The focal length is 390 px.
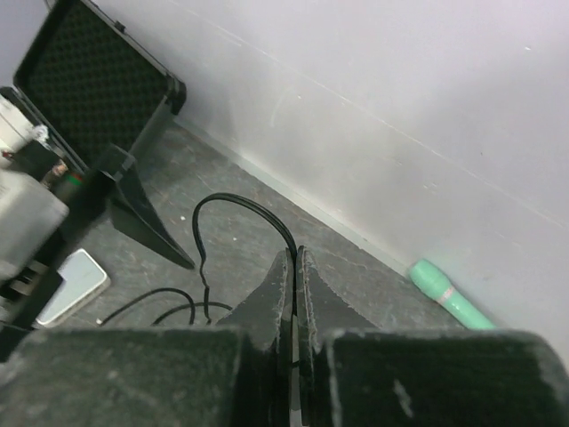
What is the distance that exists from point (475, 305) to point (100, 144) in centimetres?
67.3

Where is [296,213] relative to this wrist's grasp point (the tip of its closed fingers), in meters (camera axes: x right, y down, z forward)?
(0.018, -0.018, 0.544)

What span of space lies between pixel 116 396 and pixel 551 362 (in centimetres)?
3.6

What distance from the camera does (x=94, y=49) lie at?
2.172 ft

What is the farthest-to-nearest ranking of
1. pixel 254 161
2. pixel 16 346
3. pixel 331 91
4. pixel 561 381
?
pixel 254 161
pixel 331 91
pixel 16 346
pixel 561 381

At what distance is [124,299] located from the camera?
0.584 metres

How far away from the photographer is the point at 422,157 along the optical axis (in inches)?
19.51

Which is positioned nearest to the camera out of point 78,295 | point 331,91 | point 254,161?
point 331,91

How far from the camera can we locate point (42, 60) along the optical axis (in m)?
0.722

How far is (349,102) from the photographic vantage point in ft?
1.683

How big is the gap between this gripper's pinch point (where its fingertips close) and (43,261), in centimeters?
19.3

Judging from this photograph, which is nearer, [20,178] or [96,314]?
[20,178]

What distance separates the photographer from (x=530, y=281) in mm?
510

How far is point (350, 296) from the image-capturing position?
2.011 feet

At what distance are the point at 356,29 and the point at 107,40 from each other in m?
0.437

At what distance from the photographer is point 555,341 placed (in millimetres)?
552

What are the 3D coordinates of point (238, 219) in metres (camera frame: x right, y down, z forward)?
(-0.079, 0.010, 0.676)

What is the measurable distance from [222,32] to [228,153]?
0.769 ft

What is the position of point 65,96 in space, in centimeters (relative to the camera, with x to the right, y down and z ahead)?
(-38.7, -20.7, 69.3)

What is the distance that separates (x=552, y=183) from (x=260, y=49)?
16.32 inches

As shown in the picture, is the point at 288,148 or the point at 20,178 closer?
the point at 20,178

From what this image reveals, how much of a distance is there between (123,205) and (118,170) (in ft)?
0.106

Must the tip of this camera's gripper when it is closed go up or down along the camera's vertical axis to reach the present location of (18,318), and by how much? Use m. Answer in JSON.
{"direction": "down", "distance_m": 0.043}

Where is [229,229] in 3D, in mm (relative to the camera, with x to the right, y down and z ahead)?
(-93, 28, 663)

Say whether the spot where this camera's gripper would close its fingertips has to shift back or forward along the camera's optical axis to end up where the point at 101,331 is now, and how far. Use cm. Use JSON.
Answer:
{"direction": "back", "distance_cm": 11.4}

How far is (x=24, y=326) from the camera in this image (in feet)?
0.743
